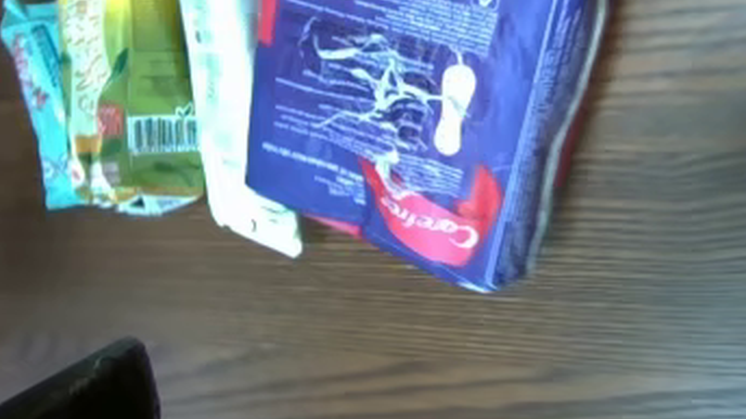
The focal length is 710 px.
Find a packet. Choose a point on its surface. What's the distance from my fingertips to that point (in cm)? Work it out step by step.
Where the fingertips would meet: pixel (475, 381), depth ≈ 9.5 cm
Packet: pixel (29, 29), depth ≈ 37.7 cm
Ahead = object depth - fingertip depth = 37.7 - 9.5 = 28.2 cm
Right of the fingertips ≈ -24.2 cm
Down from the fingertips ≈ -8.5 cm
Distance = √(ahead² + right² + down²) = √(28.2² + (-24.2)² + (-8.5)²) = 38.1 cm
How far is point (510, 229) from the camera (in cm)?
24.5
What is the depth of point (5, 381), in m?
0.520
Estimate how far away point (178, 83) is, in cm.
34.3
